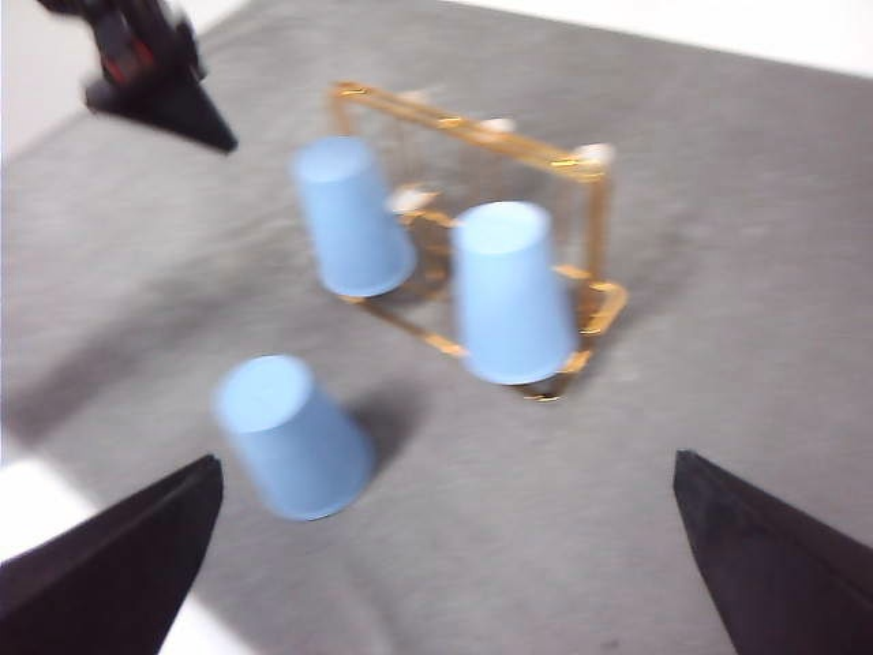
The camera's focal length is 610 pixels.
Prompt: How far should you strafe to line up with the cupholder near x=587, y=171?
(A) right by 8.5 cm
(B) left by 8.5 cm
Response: A

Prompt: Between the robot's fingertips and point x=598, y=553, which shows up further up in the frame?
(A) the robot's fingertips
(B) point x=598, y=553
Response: A

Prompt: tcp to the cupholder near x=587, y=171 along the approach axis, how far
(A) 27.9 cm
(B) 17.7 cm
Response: A

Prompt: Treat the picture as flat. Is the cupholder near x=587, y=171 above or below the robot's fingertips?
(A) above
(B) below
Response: A

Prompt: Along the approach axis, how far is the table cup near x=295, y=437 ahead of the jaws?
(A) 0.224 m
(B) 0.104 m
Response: A

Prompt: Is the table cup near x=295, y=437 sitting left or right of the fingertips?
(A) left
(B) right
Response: A

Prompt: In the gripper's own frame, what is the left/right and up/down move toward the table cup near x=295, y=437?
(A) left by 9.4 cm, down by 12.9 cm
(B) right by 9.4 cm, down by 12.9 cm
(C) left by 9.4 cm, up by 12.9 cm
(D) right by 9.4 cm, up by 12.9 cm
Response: A

